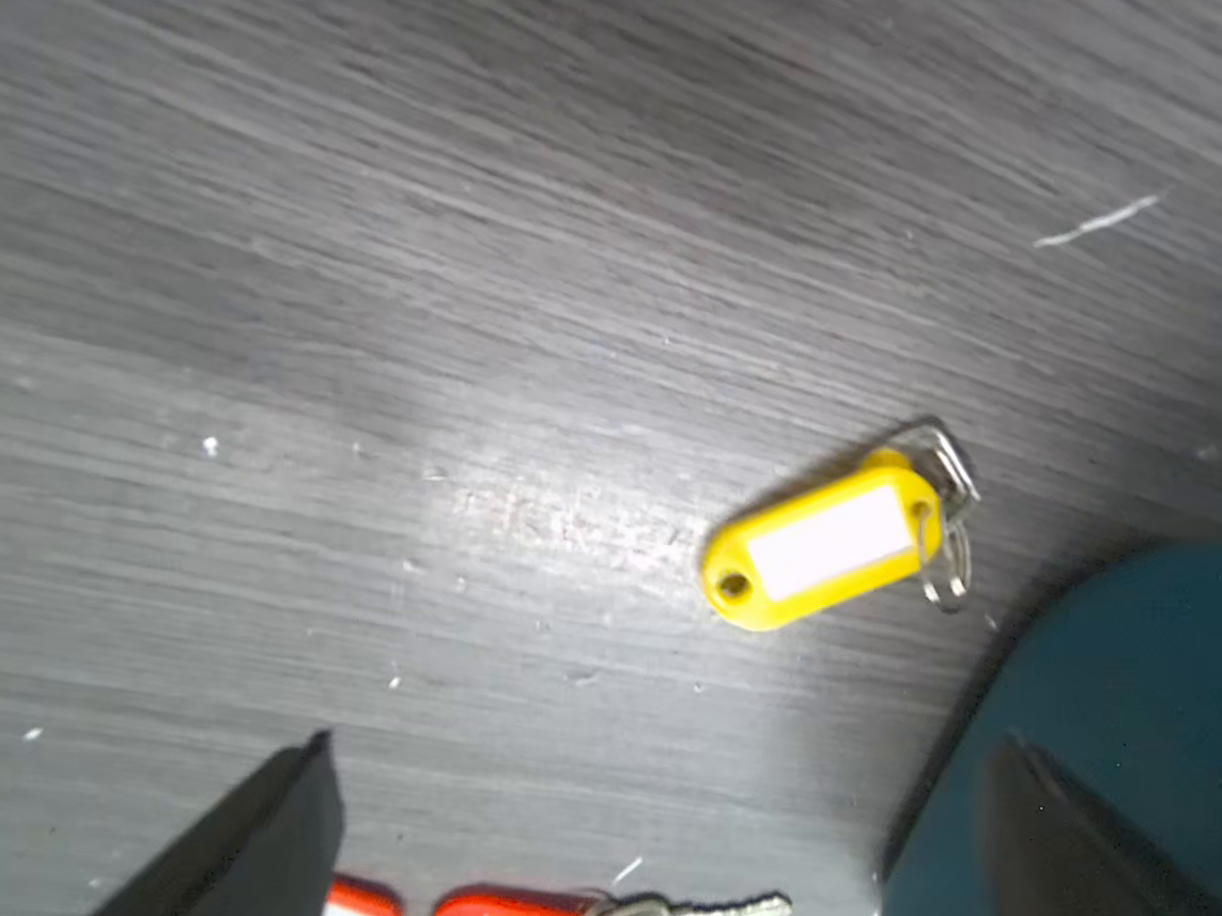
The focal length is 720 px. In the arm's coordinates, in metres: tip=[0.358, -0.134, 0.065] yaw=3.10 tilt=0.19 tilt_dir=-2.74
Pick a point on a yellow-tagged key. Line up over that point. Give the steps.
Yellow-tagged key: pixel (829, 544)
Where the gripper would land: (597, 559)
Offset right in the picture ≈ 0.046 m
Offset up in the picture ≈ 0.001 m
Picture right, in the arm's axes = (cos(yaw), sin(yaw)) = (cos(3.10), sin(3.10)) = (-0.999, 0.042)
Picture up, in the arm's axes = (-sin(yaw), cos(yaw)) = (-0.042, -0.999)
Move = offset right × picture right + offset up × picture up = 0.046 × (-0.999, 0.042) + 0.001 × (-0.042, -0.999) = (-0.046, 0.001) m
Target = tip + move = (0.358, -0.134) + (-0.046, 0.001) = (0.312, -0.133) m
Distance to move = √((-0.046)² + 0.001²) = 0.046 m
Lined up before moving (within 0.02 m)? 0.046 ≥ 0.02, so no
